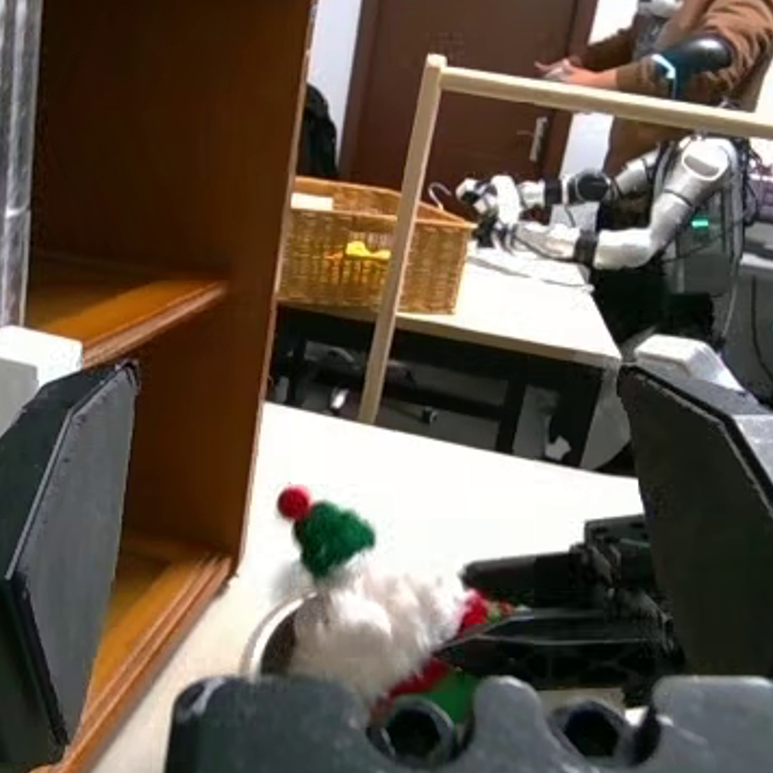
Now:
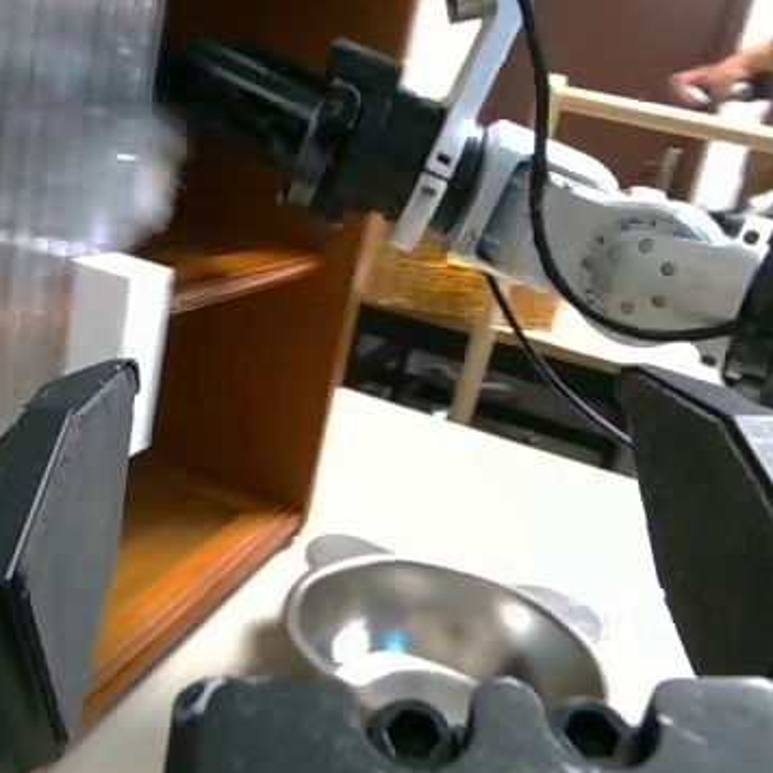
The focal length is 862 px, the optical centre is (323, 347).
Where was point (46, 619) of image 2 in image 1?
on the gripper
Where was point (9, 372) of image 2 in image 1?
out of view
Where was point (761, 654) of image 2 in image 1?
on the gripper
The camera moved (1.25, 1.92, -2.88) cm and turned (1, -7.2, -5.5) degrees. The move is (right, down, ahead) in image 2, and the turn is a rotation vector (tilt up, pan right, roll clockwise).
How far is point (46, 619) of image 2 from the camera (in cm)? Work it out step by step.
Match in image 1: it moves with the camera, so can't triangulate
Estimated depth ~ 7.3 cm
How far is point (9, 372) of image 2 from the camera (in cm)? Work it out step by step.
Match in image 1: out of view, so can't triangulate
Estimated depth ~ 23.4 cm
